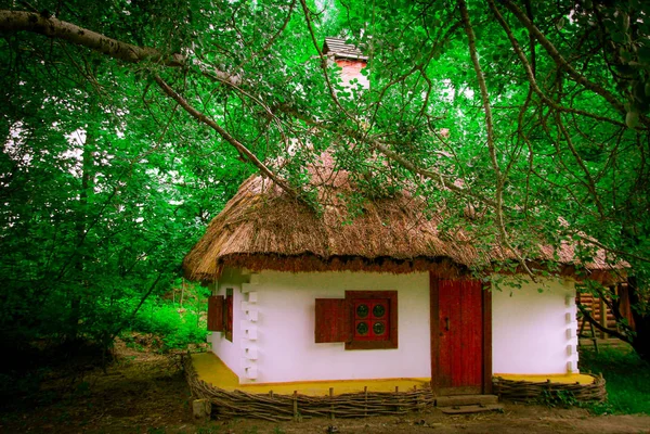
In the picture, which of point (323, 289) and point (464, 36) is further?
point (323, 289)

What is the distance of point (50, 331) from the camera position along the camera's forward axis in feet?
21.3

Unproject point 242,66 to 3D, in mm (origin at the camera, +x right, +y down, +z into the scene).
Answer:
(-811, -1468, 4562)

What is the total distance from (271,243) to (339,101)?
2.11 meters

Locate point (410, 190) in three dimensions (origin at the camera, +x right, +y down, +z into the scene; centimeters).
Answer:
(124, -39, 680)

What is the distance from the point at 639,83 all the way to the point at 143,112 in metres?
6.31

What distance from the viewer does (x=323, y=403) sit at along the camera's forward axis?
584 cm

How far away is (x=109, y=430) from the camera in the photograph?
5.45m

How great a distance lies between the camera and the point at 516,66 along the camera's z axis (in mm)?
5172

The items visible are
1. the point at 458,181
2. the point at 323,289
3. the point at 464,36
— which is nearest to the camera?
the point at 464,36

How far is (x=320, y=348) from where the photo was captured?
6617 millimetres

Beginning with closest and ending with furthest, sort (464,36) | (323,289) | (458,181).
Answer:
(464,36) < (323,289) < (458,181)

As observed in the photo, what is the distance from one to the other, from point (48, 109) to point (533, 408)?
7730mm

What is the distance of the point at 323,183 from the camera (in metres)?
5.19

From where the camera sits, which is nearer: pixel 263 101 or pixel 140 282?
pixel 263 101

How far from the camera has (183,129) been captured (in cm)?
619

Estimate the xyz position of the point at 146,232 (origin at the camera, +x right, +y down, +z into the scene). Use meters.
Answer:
(-2.94, 0.26, 7.69)

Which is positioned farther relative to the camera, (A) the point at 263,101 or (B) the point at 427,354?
(B) the point at 427,354

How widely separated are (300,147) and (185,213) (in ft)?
12.7

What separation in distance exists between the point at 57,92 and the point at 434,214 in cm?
520

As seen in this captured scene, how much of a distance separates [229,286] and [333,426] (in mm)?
3238

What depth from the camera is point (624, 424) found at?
6055 millimetres

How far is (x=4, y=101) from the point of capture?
5.52m
